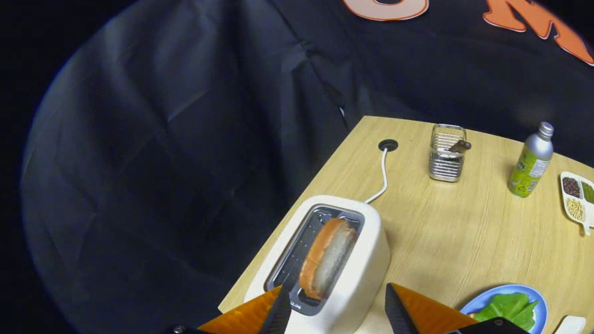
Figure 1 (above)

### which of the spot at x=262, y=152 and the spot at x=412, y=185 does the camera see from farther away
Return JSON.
{"result": "spot at x=262, y=152"}

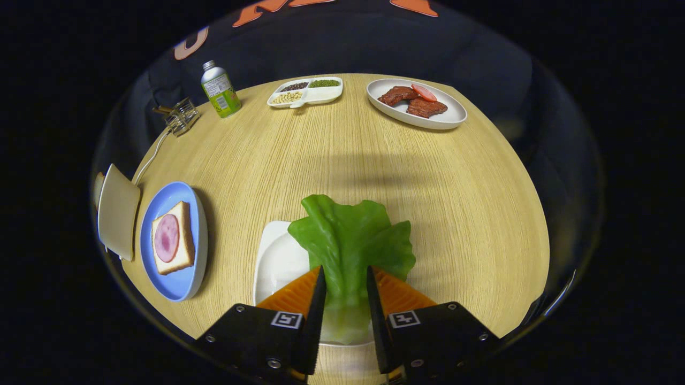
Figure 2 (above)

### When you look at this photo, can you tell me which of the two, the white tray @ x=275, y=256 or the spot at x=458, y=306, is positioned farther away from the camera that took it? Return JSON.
{"result": "white tray @ x=275, y=256"}

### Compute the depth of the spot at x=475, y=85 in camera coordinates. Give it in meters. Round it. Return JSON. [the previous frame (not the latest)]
{"result_m": 0.44}

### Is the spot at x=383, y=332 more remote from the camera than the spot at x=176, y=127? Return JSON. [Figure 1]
{"result": false}

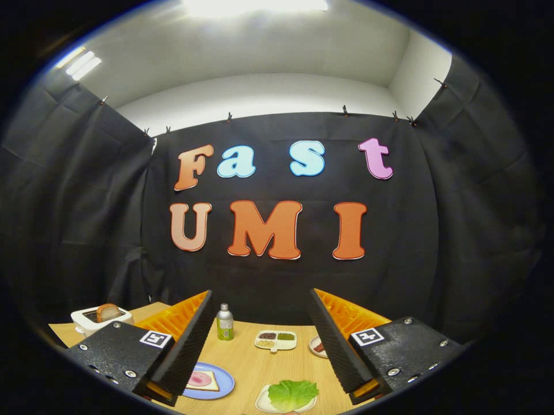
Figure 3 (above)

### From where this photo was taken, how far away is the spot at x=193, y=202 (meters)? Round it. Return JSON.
{"result_m": 1.05}

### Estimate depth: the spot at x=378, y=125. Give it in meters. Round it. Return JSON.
{"result_m": 1.01}

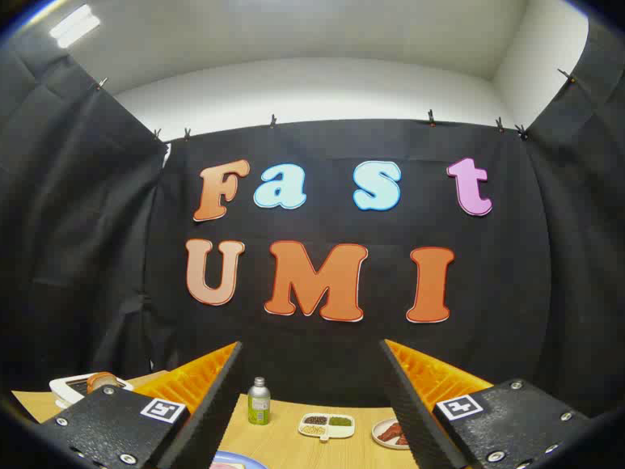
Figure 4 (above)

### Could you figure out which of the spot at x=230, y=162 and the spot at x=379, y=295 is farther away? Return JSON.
{"result": "spot at x=230, y=162"}

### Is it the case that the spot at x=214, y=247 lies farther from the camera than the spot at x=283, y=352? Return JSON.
{"result": true}

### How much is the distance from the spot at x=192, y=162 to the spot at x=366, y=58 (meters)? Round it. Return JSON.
{"result_m": 2.28}

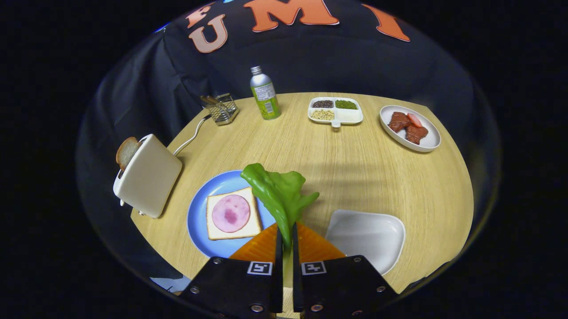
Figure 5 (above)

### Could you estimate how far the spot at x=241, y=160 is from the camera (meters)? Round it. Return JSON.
{"result_m": 0.35}

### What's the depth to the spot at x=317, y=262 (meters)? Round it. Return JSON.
{"result_m": 0.07}

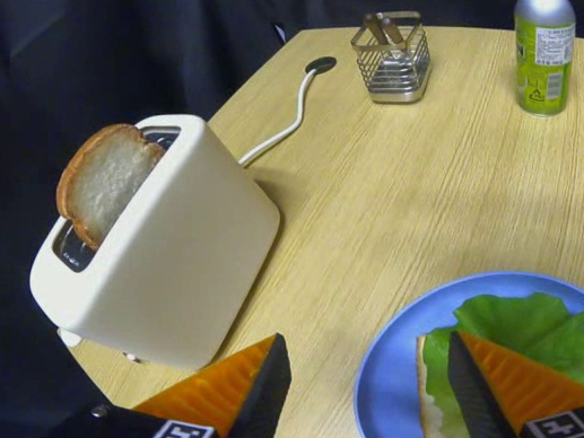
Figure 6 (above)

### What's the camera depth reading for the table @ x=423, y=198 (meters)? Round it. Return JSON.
{"result_m": 0.36}

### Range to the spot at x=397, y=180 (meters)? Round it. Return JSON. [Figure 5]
{"result_m": 0.23}

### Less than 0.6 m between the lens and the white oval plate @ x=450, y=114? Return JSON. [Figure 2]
{"result": true}

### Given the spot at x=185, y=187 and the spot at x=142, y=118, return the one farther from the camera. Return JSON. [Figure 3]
{"result": "spot at x=142, y=118"}

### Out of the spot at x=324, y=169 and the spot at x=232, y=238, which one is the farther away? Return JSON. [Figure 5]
{"result": "spot at x=324, y=169"}

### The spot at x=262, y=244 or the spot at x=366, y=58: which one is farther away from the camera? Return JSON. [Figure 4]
{"result": "spot at x=366, y=58"}

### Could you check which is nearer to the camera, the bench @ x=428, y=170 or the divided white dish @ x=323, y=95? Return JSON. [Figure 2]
{"result": "bench"}

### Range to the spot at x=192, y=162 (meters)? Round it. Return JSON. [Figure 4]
{"result_m": 1.31}

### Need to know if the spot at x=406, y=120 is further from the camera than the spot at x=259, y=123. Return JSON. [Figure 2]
{"result": false}

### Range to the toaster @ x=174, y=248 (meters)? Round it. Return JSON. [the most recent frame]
{"result_m": 0.28}

